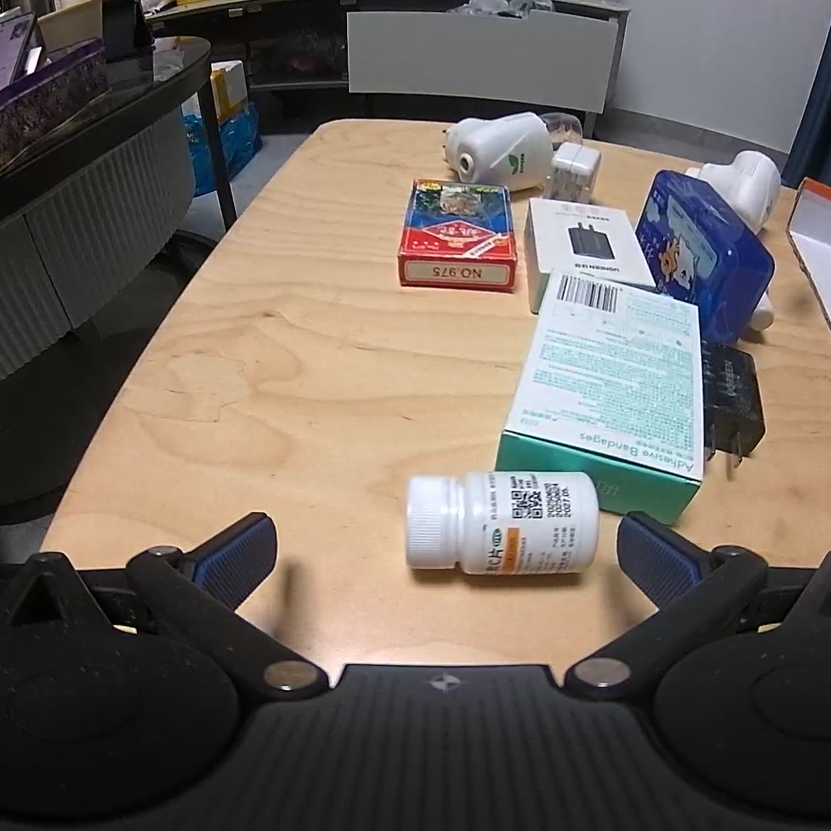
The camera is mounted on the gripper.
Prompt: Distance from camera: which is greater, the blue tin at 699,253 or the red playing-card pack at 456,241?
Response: the red playing-card pack

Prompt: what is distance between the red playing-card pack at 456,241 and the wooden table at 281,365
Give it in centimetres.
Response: about 10.0 cm

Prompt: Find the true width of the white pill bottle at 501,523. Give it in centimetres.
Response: about 3.0 cm

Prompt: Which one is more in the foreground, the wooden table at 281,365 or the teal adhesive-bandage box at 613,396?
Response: the teal adhesive-bandage box

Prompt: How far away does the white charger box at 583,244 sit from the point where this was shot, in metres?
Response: about 0.236 m

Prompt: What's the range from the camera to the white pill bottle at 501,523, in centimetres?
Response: about 13.8 cm

